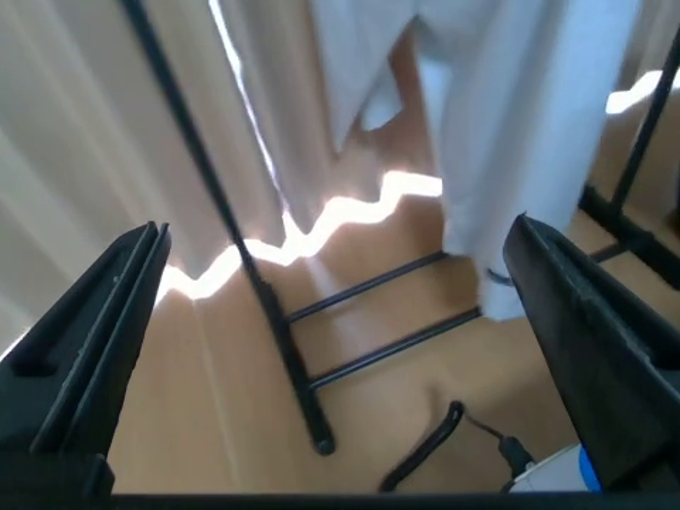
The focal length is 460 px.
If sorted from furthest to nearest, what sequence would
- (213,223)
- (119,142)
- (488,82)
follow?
(213,223) > (119,142) > (488,82)

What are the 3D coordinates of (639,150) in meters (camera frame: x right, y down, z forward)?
(0.545, -0.191, 0.885)

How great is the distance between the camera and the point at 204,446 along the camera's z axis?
2.824 ft

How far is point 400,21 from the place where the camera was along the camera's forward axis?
22.71 inches

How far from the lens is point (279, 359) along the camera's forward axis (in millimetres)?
940

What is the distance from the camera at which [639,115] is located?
3.933ft

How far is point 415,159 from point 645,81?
2.045ft

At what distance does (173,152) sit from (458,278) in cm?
63.5

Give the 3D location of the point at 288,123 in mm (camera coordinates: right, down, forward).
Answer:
(-98, -248, 865)

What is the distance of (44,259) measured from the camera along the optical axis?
89.0cm

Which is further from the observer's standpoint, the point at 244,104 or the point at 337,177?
the point at 337,177

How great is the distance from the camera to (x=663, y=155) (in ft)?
3.659

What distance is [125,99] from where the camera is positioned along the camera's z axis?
2.428 feet

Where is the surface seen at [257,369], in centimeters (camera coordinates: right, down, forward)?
(-17.2, 23.5, 94.2)

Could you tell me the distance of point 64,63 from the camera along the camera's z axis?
2.144ft

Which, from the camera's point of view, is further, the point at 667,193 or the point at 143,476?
the point at 667,193

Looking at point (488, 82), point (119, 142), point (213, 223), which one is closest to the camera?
point (488, 82)

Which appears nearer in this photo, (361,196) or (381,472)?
(381,472)

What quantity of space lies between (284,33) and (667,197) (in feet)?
2.879

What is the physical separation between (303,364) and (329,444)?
6.67 inches

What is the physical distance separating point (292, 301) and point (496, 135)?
2.006 ft

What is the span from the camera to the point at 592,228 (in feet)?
3.395

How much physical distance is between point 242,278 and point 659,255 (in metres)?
0.870
